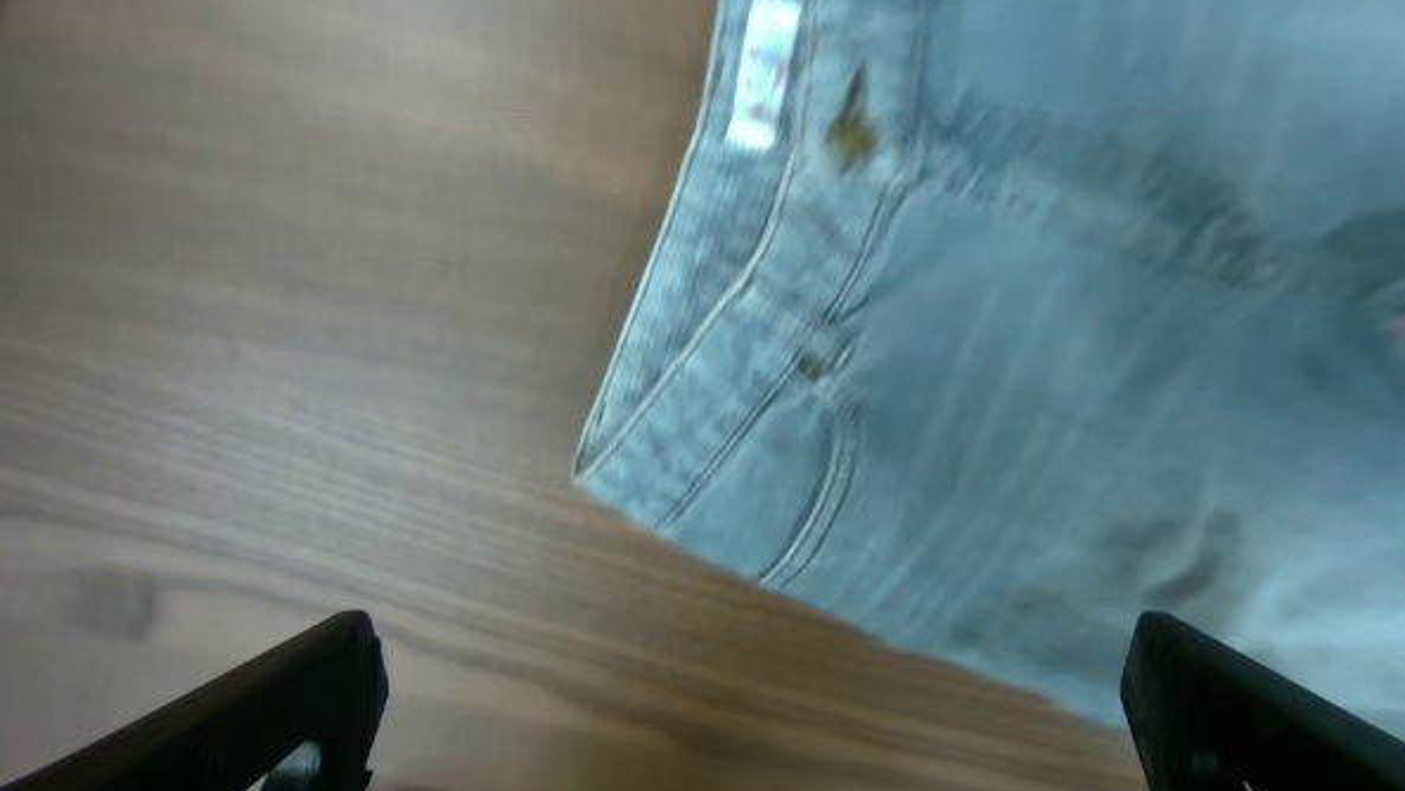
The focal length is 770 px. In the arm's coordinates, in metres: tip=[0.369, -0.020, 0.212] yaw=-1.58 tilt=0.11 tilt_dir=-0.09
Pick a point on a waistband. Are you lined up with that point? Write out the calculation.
Waistband: pixel (775, 209)
Spot straight below the gripper: (753, 267)
Offset right in the picture: about 0.009 m
Offset up in the picture: about 0.023 m
Picture right, in the arm's axes = (cos(yaw), sin(yaw)) = (cos(-1.58), sin(-1.58)) = (-0.009, -1.000)
Picture up, in the arm's axes = (-sin(yaw), cos(yaw)) = (1.000, -0.009)
Move = offset right * picture right + offset up * picture up = 0.009 * (-0.009, -1.000) + 0.023 * (1.000, -0.009) = (0.023, -0.009) m
Target = tip + move = (0.369, -0.020) + (0.023, -0.009) = (0.392, -0.029) m
Length of the move = sqrt(0.023^2 + (-0.009)^2) = 0.025 m
Lined up (within 0.02 m)? 0.025 >= 0.02, so no
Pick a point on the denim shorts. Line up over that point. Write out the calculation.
Denim shorts: pixel (1019, 401)
Spot straight below the gripper: (753, 267)
Offset right in the picture: about 0.116 m
Offset up in the picture: about -0.058 m
Picture right, in the arm's axes = (cos(yaw), sin(yaw)) = (cos(-1.58), sin(-1.58)) = (-0.009, -1.000)
Picture up, in the arm's axes = (-sin(yaw), cos(yaw)) = (1.000, -0.009)
Move = offset right * picture right + offset up * picture up = 0.116 * (-0.009, -1.000) + (-0.058) * (1.000, -0.009) = (-0.059, -0.115) m
Target = tip + move = (0.369, -0.020) + (-0.059, -0.115) = (0.310, -0.135) m
Length of the move = sqrt((-0.059)^2 + (-0.115)^2) = 0.129 m
Already lined up (within 0.02 m)? 0.129 >= 0.02, so no
